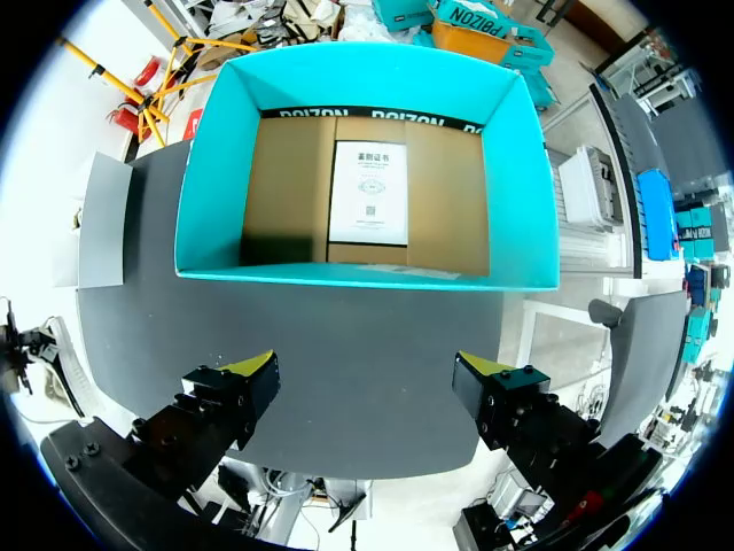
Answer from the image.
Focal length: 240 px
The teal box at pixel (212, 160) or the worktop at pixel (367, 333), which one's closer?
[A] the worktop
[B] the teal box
[B] the teal box
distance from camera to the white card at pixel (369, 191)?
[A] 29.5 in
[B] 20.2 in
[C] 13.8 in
[C] 13.8 in
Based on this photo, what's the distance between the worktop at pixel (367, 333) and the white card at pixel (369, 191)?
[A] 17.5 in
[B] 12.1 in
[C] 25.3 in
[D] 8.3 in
[D] 8.3 in
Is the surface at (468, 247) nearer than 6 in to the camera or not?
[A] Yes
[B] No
[B] No
